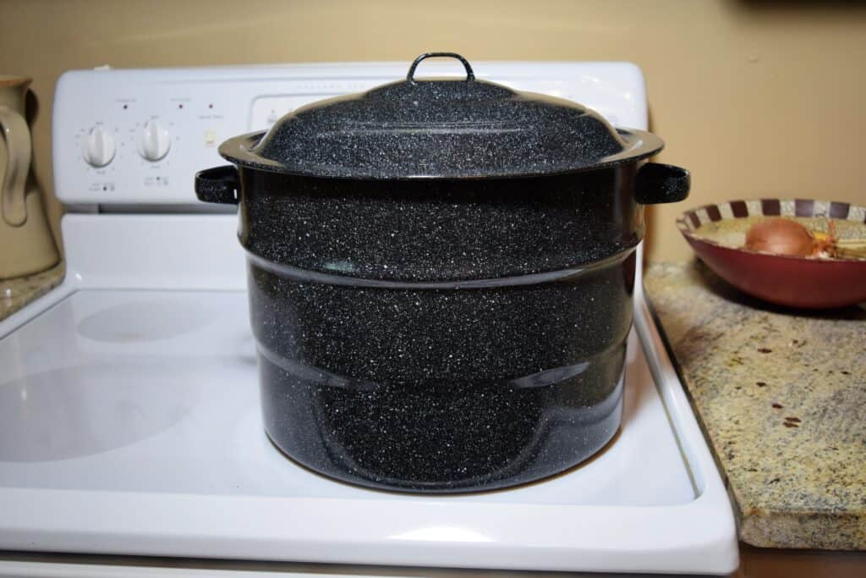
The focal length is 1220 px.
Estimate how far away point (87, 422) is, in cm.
119.1
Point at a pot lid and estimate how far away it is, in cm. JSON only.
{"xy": [441, 135], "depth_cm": 102.0}
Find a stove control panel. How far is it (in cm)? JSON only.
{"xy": [221, 104], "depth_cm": 151.3}
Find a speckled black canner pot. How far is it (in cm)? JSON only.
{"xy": [440, 225], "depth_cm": 100.3}
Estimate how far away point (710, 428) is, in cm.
114.7
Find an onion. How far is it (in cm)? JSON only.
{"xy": [781, 238], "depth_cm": 143.5}
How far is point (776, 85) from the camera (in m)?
1.596
